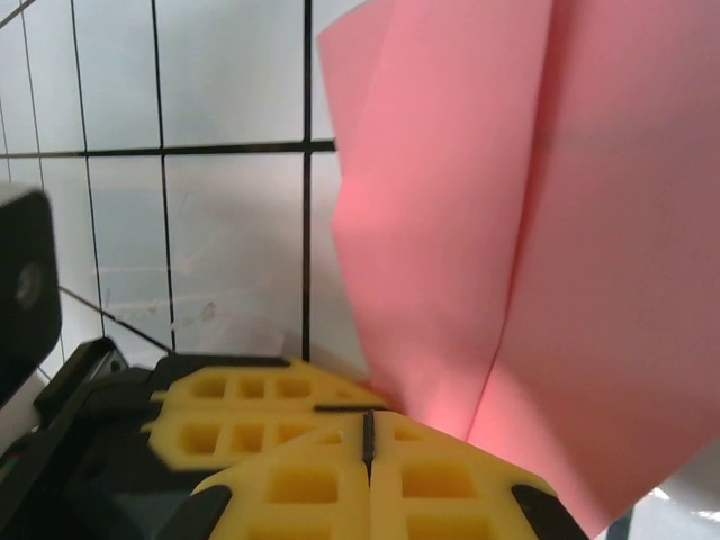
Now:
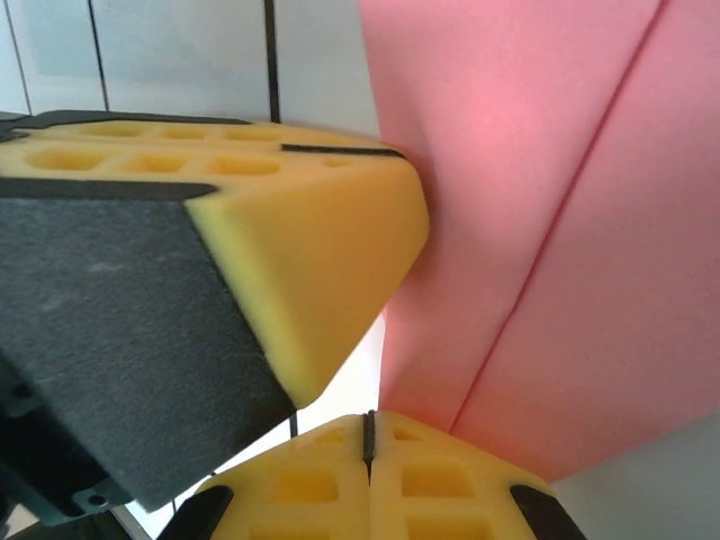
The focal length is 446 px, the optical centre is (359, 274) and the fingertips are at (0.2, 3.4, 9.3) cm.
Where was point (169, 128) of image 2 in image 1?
[240, 377]
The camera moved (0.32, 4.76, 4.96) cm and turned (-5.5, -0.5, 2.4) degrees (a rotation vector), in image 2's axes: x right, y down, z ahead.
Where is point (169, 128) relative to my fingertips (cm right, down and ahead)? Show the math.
Match in image 1: (240, 377)
Lens distortion: small
With the camera's turn undone = (240, 377) rotated by (5.5, 0.5, -2.4) degrees = (250, 337)
Disparity in y = 337 - 128 = 209 px
Pixels from centre = 337 - 274 = 63 px
Depth = (focal length · move down - pixels from centre · move ahead) / disparity = (446 · 4.76 - 63 · 4.96) / 209 = (2122.96 - 312.48) / 209 = 1810.48 / 209 = 8.7 cm
Right of the camera = (x - centre x) · depth / focal length = (169 - 359) · 8.7 / 446 = -3.7 cm
Down from the camera = (y - centre y) · depth / focal length = (128 - 274) · 8.7 / 446 = -2.8 cm
From the fingertips = (right, down, depth) - fingertips = (-3.7, -2.8, 8.7) - (0.2, 3.4, 9.3) = (-3.9, -6.2, -0.6) cm
Between the fingers? no
